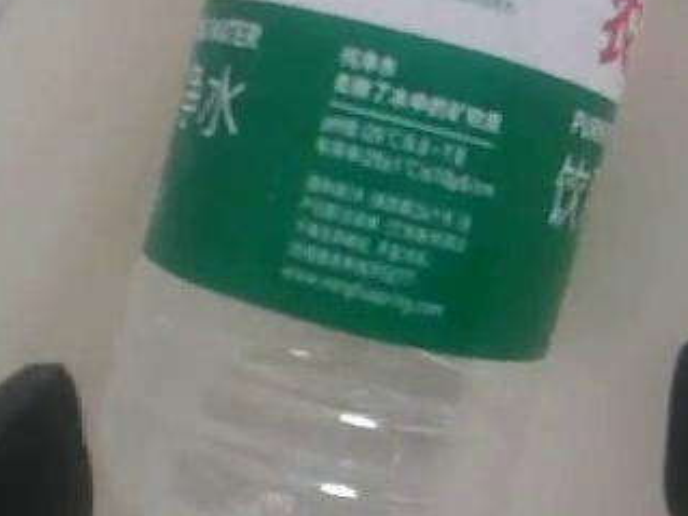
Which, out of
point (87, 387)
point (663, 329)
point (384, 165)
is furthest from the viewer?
point (87, 387)

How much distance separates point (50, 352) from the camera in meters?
0.24

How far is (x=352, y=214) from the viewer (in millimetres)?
126

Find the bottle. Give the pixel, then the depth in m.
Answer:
[391,171], 0.125 m

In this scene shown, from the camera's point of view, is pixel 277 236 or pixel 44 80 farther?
pixel 44 80

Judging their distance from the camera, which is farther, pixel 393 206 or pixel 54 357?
pixel 54 357

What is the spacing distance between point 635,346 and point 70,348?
12.5cm

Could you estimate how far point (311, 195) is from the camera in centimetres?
12.7

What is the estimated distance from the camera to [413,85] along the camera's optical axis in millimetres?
123

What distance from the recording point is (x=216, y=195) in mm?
133

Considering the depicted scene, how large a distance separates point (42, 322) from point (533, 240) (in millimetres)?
145

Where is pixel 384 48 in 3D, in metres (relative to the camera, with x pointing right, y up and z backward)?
(0.005, 0.024, -0.123)

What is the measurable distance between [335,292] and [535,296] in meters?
0.03

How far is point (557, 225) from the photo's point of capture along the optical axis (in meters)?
0.13

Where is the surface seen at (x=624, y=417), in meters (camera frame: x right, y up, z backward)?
(0.048, -0.027, -0.180)

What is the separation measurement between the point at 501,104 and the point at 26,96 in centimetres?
15.8

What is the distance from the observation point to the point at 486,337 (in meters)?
0.13

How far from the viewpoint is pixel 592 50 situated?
0.13 metres
